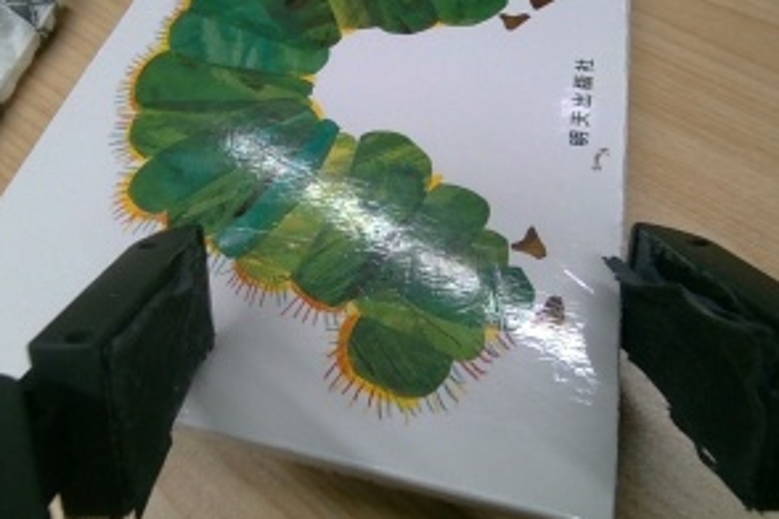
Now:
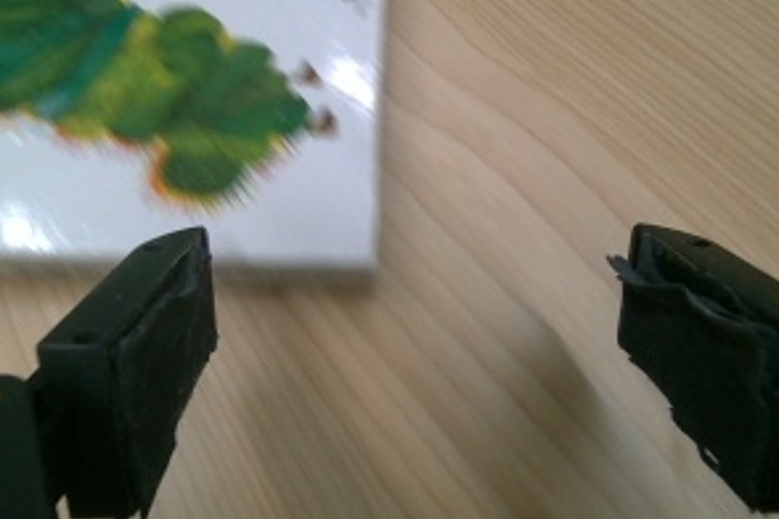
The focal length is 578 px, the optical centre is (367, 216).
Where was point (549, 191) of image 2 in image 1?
hidden
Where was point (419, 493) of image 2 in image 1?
out of view
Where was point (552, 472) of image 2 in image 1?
out of view
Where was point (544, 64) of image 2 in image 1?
hidden
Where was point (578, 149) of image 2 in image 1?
hidden
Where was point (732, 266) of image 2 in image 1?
on the gripper
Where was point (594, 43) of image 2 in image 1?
hidden
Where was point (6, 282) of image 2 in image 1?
out of view
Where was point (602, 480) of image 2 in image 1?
out of view
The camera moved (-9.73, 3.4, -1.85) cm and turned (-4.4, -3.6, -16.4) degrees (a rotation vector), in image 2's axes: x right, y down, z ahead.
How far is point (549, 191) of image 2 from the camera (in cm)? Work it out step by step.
Same point in image 1: hidden, so can't triangulate
Depth by eye: about 13.2 cm
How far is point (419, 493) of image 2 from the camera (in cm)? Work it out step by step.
Same point in image 1: out of view, so can't triangulate
Depth by eye: about 10.5 cm
